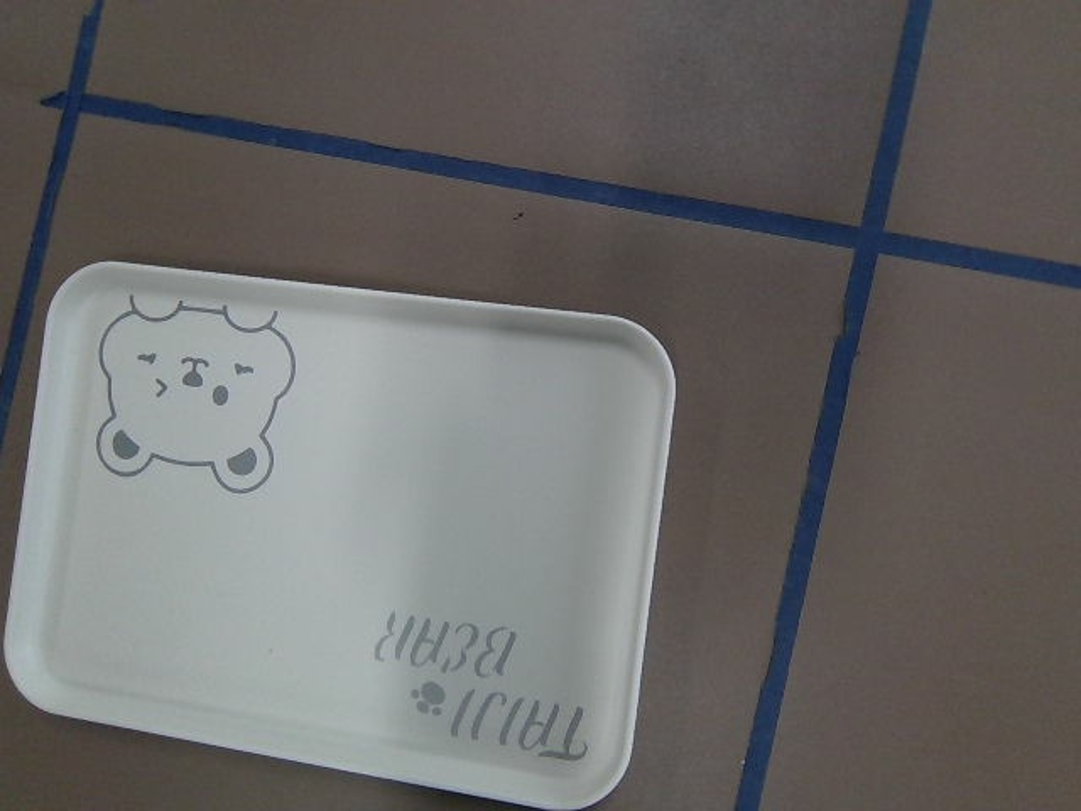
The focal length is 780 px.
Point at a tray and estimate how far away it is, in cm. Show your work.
Position in the image: (340, 524)
Opposite edges: (24, 494), (651, 571)
Apparent span = sqrt((651 - 24)^2 + (571 - 494)^2) = 632 px
True span: about 30.9 cm
Distance from the camera = focal length * true span / apparent span = 780 * 30.9 / 632 = 38.1 cm
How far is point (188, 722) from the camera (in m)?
0.375
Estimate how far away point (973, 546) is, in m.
0.343
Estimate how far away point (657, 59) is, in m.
0.368
